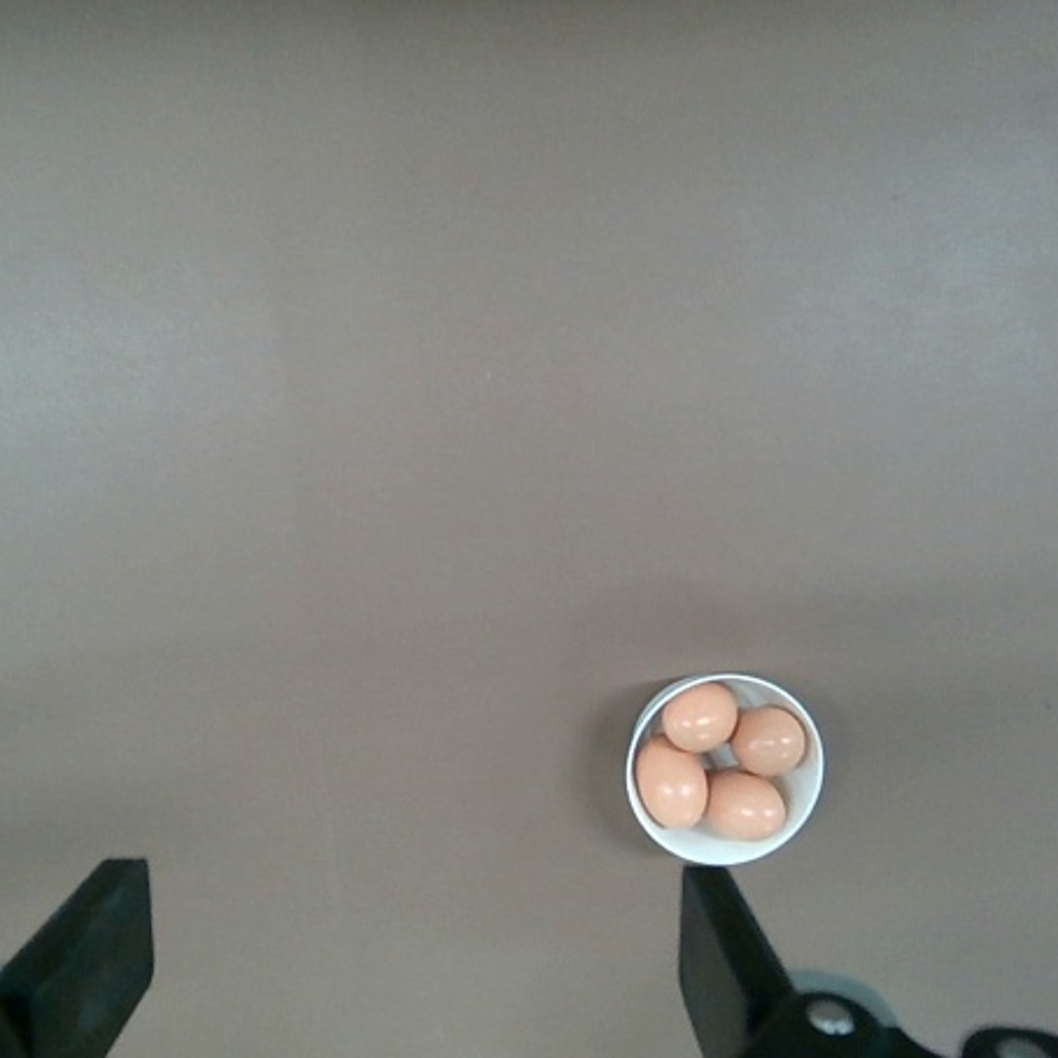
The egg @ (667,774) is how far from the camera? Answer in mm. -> 533
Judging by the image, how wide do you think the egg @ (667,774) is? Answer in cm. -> 4.1
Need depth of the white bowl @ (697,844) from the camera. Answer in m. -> 0.545
